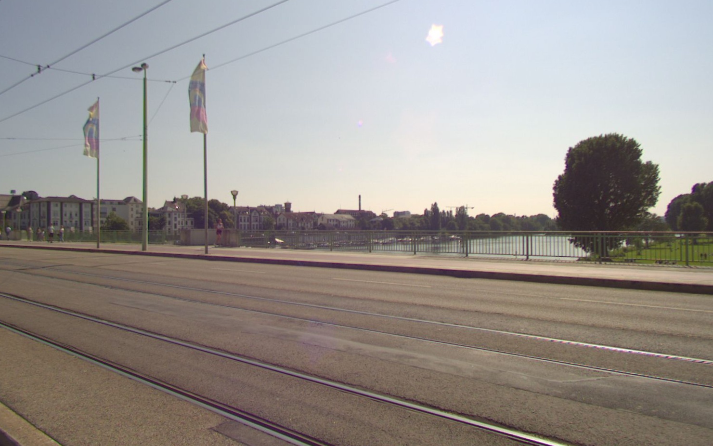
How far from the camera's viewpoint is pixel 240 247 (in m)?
29.1

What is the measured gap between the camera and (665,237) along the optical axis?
1671 centimetres

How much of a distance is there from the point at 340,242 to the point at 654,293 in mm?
14816

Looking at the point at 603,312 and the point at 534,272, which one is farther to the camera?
the point at 534,272

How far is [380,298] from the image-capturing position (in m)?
10.1

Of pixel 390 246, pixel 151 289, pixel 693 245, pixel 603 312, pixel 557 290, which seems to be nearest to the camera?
pixel 603 312

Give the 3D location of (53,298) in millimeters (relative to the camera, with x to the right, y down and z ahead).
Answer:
(-5975, 1453, 8991)

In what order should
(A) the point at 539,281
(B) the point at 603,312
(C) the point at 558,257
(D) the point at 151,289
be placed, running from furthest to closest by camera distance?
(C) the point at 558,257
(A) the point at 539,281
(D) the point at 151,289
(B) the point at 603,312

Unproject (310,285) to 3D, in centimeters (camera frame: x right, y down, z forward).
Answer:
(-120, 156, 1237)

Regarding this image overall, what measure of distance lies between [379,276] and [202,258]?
11.3 meters

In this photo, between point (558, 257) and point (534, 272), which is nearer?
point (534, 272)

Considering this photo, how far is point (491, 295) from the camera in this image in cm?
1053

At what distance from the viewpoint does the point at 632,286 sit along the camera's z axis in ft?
41.1

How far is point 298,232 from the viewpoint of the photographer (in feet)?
85.9

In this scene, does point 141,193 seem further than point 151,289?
Yes

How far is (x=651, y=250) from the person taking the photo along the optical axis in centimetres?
1682

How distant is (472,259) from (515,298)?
30.1 ft

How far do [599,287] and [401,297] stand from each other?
5671mm

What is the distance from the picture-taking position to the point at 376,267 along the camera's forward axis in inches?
667

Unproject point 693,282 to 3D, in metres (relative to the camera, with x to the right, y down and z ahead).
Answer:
(7.94, 1.35, 12.19)

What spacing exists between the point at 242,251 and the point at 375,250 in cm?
821

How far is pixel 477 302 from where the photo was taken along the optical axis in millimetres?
9506

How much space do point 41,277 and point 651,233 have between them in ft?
63.6
